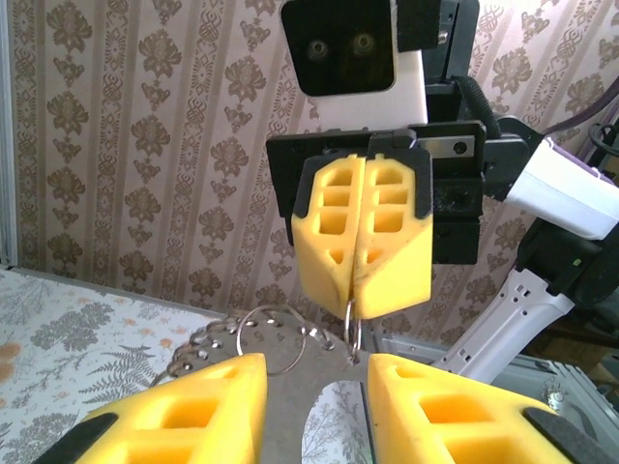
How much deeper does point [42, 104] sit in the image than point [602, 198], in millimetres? 283 mm farther.
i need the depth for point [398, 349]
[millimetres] Estimated at 792 mm.
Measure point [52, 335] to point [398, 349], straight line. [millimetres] Roughly 629 mm in a straight line.
